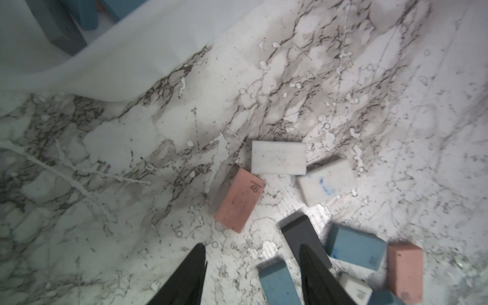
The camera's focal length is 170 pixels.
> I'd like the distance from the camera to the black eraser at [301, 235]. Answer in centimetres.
13.6
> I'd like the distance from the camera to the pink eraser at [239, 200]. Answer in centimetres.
13.1
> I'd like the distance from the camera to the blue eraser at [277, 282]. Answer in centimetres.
13.6
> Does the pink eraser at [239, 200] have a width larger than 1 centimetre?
Yes
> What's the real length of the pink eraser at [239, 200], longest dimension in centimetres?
4.2
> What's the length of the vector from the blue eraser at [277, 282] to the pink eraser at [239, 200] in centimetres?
6.9
